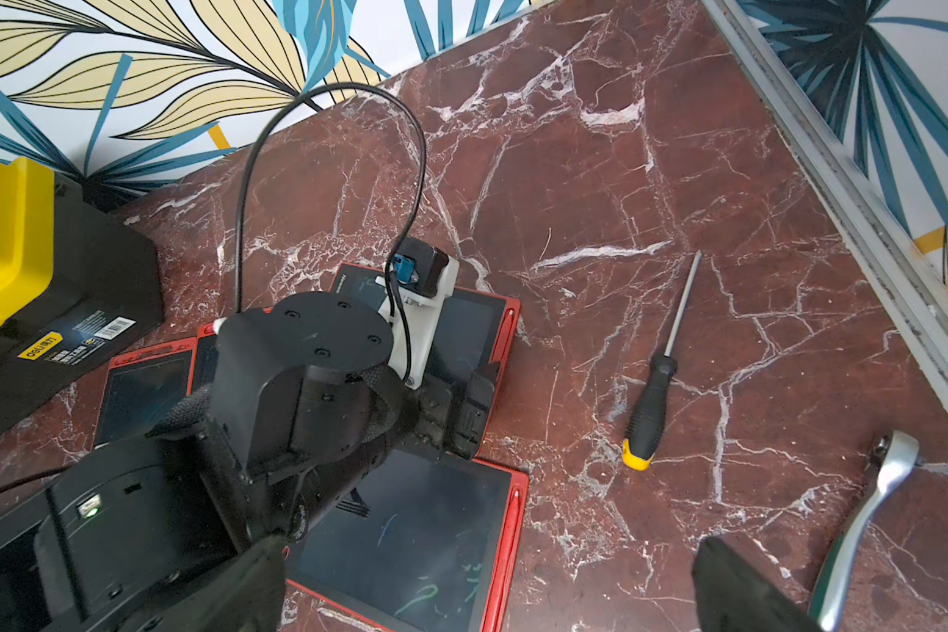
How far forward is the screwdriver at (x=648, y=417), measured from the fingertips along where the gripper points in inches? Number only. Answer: 7.6
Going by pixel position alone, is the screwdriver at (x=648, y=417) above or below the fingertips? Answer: Above.
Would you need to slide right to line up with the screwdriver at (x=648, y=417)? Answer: Yes.
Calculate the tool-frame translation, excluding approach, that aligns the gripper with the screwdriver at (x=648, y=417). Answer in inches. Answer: right 4.9; down 4.5
